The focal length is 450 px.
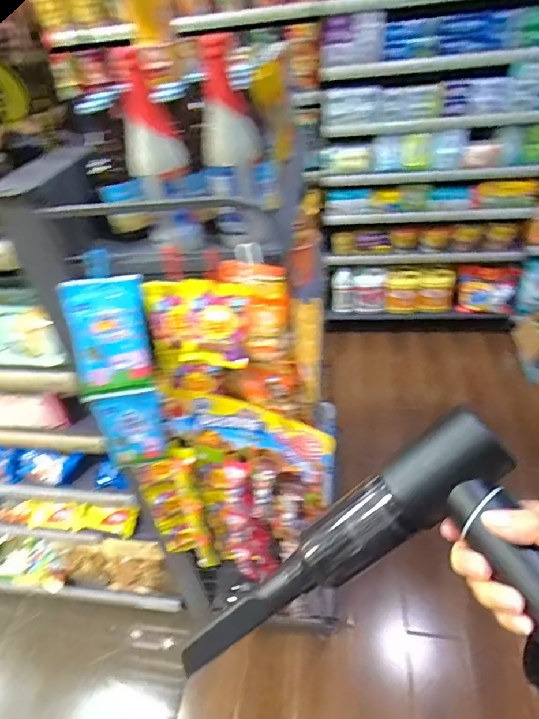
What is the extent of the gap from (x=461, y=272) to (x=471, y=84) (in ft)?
2.791

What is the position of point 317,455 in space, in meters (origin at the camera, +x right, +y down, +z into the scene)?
(0.072, 0.143, 0.672)

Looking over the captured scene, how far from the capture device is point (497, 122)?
1.423 meters

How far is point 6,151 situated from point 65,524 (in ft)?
2.976

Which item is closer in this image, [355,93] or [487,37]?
[487,37]

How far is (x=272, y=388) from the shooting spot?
63.1cm

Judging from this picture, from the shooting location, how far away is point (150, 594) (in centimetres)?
126.0

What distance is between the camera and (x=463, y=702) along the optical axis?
118.3 cm

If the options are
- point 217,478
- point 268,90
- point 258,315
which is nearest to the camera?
point 258,315

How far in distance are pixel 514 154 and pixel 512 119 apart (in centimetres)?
21.4

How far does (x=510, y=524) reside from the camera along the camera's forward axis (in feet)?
0.938

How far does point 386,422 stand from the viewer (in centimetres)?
177.4

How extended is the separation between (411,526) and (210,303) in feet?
1.187

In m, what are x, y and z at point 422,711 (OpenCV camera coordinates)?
(0.403, 0.925, 1.190)

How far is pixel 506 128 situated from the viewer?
142.4 centimetres

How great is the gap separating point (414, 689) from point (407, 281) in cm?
149.6

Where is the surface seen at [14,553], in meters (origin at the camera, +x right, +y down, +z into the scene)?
(-0.748, 0.569, 1.326)

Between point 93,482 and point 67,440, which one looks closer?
point 67,440

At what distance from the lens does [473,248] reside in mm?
1865

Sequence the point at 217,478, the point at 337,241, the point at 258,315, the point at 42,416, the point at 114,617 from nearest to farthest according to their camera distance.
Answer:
1. the point at 258,315
2. the point at 217,478
3. the point at 42,416
4. the point at 114,617
5. the point at 337,241

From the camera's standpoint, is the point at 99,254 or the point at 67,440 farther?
the point at 67,440

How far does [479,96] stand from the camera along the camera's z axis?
1.301m

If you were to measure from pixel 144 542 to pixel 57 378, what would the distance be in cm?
54.8
